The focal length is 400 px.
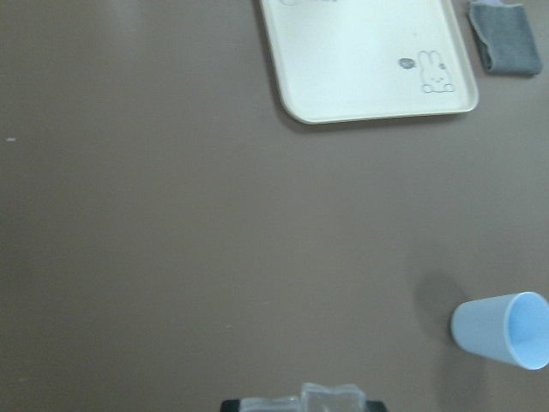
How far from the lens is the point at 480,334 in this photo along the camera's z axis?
424mm

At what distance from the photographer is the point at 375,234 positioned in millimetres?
463

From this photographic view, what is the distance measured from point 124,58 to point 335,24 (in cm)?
26.9

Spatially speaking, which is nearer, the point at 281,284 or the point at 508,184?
the point at 281,284

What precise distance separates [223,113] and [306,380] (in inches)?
11.05

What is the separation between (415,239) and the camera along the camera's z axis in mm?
487

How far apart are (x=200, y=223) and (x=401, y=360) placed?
26.7 cm

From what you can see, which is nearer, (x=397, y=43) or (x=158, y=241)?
(x=158, y=241)

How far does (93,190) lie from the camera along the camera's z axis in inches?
13.66

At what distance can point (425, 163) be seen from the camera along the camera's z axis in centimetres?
52.2

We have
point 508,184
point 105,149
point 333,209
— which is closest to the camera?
point 105,149

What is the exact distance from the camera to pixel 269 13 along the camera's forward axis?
46.7 cm

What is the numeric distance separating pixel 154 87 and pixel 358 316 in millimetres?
316

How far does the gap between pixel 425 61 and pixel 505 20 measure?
239 millimetres

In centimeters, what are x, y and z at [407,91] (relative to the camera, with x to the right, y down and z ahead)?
(17.8, -15.6, 53.4)

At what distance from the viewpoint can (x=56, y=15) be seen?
1.202ft

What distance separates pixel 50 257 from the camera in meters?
0.322

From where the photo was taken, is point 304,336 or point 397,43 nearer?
point 304,336

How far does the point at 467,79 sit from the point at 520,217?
0.216m

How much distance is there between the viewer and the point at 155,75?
39.4cm

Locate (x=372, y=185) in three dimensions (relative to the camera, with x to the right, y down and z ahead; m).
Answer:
(0.117, -0.027, 0.477)

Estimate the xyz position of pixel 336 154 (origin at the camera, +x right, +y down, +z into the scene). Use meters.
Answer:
(0.072, -0.063, 0.465)

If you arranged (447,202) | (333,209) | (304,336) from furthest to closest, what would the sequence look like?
(447,202), (333,209), (304,336)
